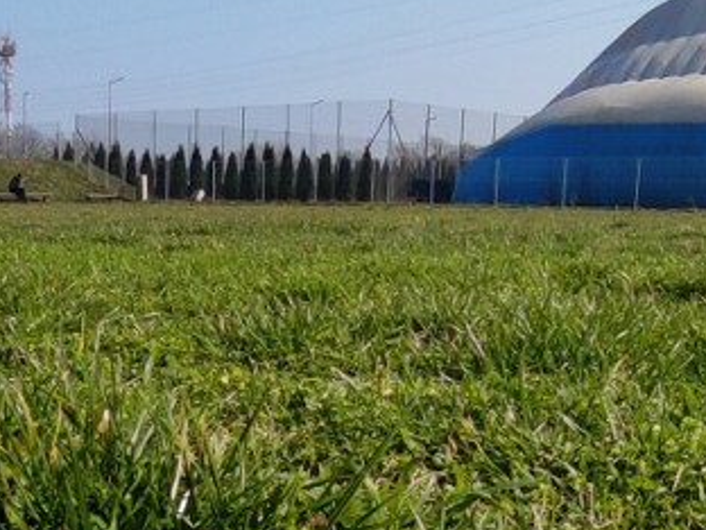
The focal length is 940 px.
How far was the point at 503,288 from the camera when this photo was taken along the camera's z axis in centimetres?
407

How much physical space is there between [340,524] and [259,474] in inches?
6.6

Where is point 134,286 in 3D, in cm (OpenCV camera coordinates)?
(-98, 10, 429)

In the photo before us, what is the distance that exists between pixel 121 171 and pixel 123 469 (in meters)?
48.1

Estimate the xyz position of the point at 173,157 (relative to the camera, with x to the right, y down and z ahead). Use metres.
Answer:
(-8.84, -5.26, 47.07)

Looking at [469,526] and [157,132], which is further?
[157,132]

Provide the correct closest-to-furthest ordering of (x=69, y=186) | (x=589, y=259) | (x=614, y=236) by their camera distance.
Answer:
1. (x=589, y=259)
2. (x=614, y=236)
3. (x=69, y=186)

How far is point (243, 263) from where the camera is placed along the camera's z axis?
5452 millimetres

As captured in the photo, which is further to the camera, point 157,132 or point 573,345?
point 157,132

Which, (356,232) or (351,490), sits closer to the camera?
(351,490)

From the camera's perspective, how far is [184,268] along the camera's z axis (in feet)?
16.8

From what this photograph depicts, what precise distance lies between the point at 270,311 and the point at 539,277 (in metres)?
1.70

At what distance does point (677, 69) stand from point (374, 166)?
16.0 metres

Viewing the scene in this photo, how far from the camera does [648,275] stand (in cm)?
472

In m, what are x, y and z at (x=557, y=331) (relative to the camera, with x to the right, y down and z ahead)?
(0.60, 0.20, 2.76)

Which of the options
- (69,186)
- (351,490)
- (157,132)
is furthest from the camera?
(157,132)

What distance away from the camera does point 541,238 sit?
8.27 meters

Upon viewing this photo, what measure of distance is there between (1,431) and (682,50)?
165 ft

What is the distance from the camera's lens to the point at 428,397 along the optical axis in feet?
7.42

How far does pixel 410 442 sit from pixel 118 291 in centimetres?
240

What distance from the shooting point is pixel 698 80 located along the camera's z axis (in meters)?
42.8

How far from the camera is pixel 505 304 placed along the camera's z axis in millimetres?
3320

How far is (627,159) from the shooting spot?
39.6 m
